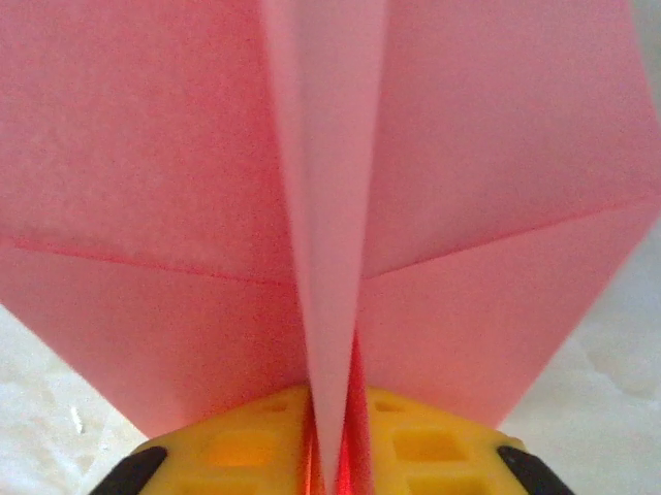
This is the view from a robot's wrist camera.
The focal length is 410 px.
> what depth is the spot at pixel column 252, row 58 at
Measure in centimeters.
7
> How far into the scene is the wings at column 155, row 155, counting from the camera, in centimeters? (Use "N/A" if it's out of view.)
8
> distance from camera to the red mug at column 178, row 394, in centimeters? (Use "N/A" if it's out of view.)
N/A
